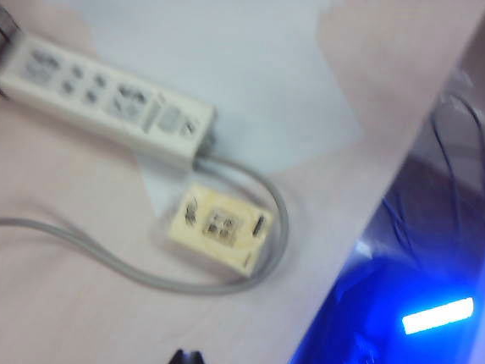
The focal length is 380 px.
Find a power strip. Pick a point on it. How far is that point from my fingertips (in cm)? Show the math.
Where the fingertips would meet: at (187, 358), depth ~ 9.5 cm
Power strip: at (112, 103), depth ~ 33.3 cm
Ahead = object depth - fingertip depth = 33.3 - 9.5 = 23.8 cm
Right of the fingertips ~ -8.9 cm
Down from the fingertips ~ -12.5 cm
Straight-line distance = sqrt(ahead**2 + right**2 + down**2) = sqrt(23.8**2 + (-8.9)**2 + (-12.5)**2) = 28.3 cm
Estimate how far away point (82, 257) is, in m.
0.334
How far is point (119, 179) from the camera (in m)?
0.353
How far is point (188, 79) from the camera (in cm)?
37.9
